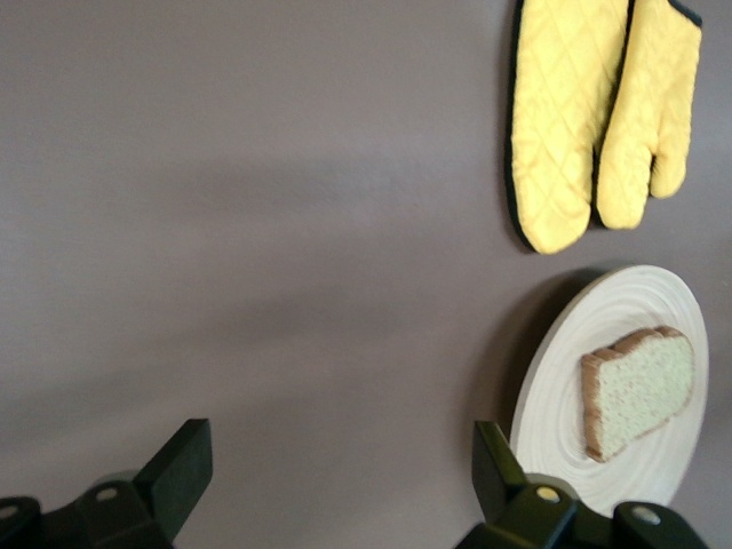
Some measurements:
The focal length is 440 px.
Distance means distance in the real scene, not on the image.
Next, the distance between point <231, 276> and point <650, 150>.
40.4 centimeters
How far does the camera sit from point <189, 60>?
25.3 centimeters
What's the straight distance from point <280, 450> over to point <434, 56>?
30.7 centimeters
camera to point <650, 150> distance pls
42.3 centimeters
